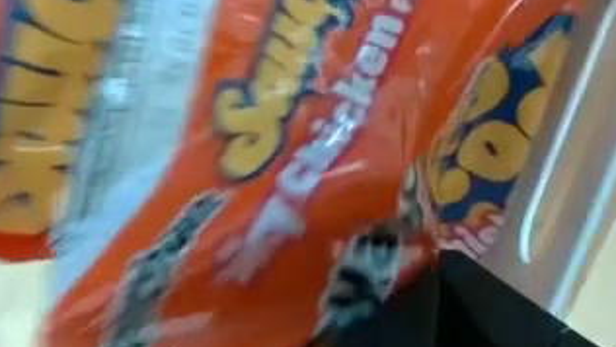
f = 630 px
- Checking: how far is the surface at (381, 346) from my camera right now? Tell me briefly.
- That's 7.0 cm.
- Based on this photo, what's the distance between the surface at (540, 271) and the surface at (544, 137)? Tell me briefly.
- Straight line: 4.2 cm.
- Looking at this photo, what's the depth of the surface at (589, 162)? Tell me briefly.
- Close to 17.8 cm.
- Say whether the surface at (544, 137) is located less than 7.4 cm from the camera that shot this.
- No
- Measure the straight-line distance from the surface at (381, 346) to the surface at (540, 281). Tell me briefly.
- Roughly 13.5 cm in a straight line.
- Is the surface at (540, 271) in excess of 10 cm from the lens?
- Yes
